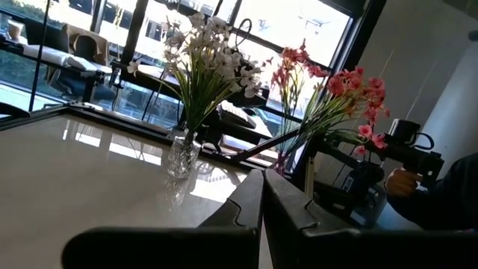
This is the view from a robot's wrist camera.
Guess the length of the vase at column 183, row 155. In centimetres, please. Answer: 11.2 cm
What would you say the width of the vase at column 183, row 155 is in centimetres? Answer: 6.3 cm
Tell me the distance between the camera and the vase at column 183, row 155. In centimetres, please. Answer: 56.0 cm
